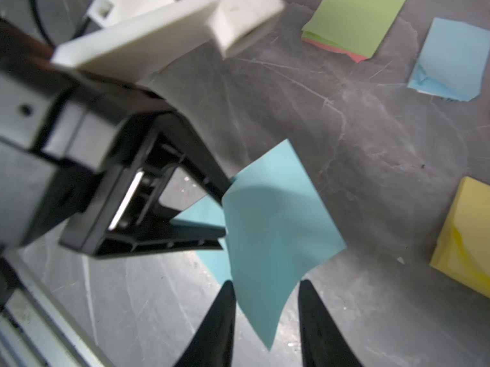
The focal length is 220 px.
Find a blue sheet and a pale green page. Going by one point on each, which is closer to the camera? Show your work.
Blue sheet: at (448, 68), depth ≈ 18.7 cm
Pale green page: at (356, 12), depth ≈ 21.9 cm
Comparison: 18.7 < 21.9
Closer: blue sheet
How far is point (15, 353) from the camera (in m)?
0.24
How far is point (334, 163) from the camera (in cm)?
20.5
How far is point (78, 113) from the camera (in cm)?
6.3
